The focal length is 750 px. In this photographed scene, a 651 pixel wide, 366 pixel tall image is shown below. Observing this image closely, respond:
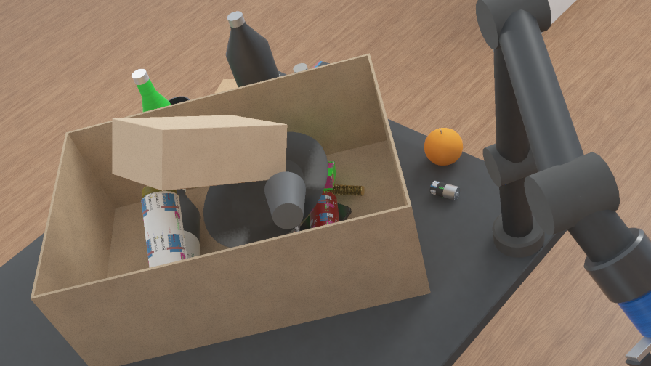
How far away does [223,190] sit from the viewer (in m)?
1.387

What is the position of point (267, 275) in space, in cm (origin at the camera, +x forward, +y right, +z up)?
(117.5, -9.1, -14.6)

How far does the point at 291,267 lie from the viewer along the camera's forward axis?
45.99 inches

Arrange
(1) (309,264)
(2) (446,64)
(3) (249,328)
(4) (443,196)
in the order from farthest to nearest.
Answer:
(2) (446,64)
(4) (443,196)
(3) (249,328)
(1) (309,264)

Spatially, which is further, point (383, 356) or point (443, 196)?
point (443, 196)

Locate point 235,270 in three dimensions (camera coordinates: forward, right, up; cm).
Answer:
(115.8, -14.0, -13.6)

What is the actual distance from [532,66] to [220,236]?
0.666m

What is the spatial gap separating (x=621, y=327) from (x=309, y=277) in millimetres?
1146

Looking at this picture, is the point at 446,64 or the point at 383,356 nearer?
the point at 383,356

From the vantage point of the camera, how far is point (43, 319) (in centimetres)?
141.3

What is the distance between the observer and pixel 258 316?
49.08 inches

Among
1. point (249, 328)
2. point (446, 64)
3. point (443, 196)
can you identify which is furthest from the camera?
point (446, 64)

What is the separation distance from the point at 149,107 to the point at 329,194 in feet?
1.431

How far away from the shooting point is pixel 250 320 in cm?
125.1

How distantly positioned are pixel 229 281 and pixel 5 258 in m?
1.840

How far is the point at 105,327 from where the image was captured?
121.9 centimetres

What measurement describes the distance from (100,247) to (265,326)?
402 millimetres

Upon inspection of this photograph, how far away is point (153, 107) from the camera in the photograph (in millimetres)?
1535

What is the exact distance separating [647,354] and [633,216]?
156.6 centimetres

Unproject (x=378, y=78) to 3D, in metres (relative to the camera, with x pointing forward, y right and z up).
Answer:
(2.940, 0.210, 0.413)

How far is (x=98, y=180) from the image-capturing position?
1524mm

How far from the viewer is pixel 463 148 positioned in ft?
8.409

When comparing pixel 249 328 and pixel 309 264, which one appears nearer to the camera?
pixel 309 264
